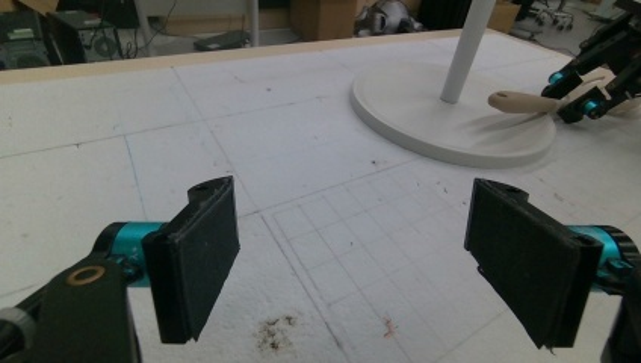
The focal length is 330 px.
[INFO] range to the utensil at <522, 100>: 302 mm
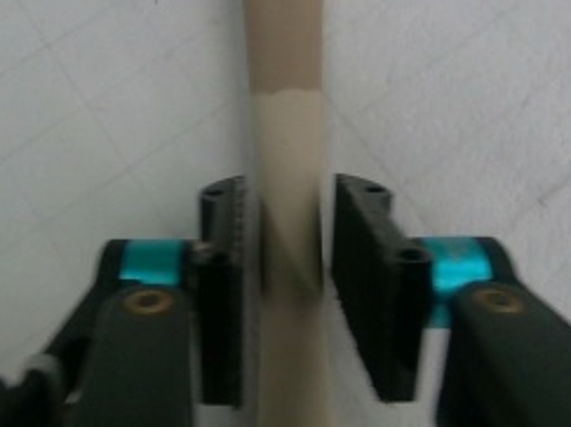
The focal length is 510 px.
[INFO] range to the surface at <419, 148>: 120 mm
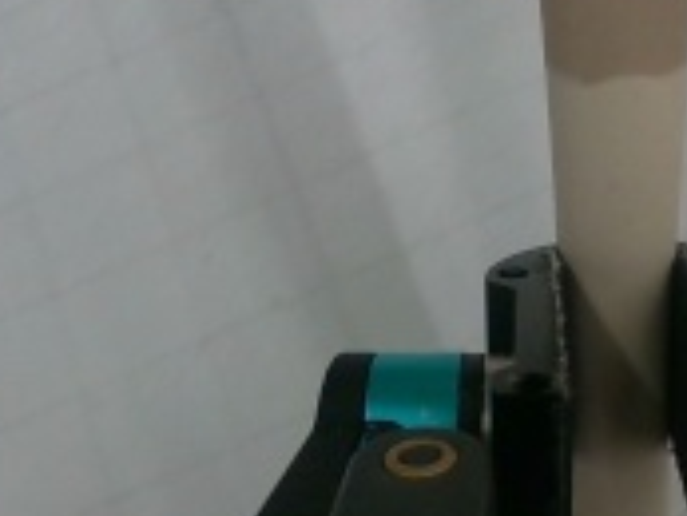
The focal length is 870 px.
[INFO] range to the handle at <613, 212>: 90 mm
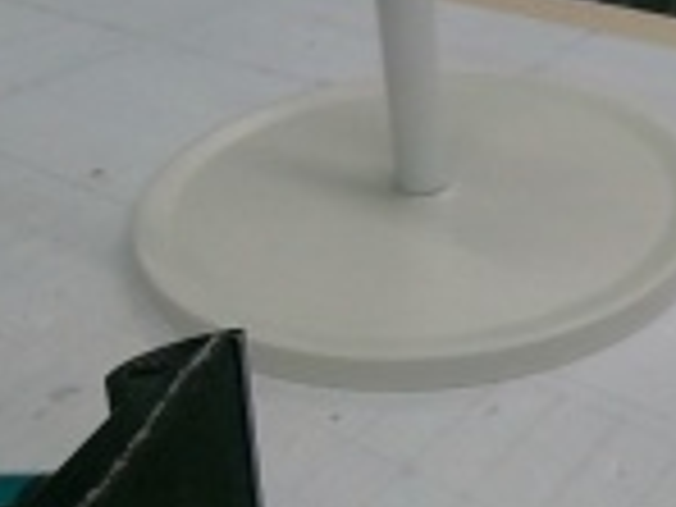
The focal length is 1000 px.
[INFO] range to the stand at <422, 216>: 351 mm
